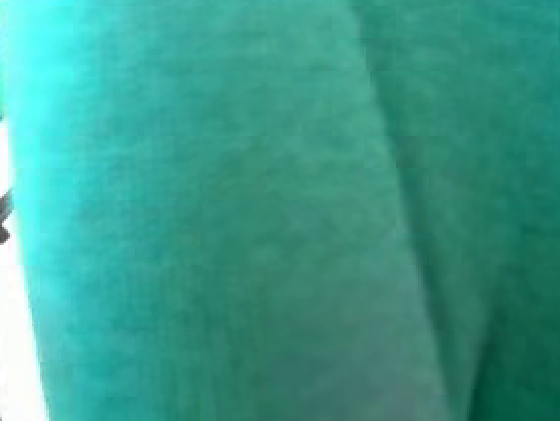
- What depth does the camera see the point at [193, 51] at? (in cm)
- Looks like 4.7 centimetres.
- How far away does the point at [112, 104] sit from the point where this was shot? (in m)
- 0.047 metres or so.
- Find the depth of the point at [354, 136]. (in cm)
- The depth is 5.1 centimetres.
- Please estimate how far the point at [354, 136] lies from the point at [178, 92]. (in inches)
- The distance is about 0.5 inches.
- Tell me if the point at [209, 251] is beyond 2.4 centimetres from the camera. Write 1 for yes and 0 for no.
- 1
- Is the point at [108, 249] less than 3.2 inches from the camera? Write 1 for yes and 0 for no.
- 1
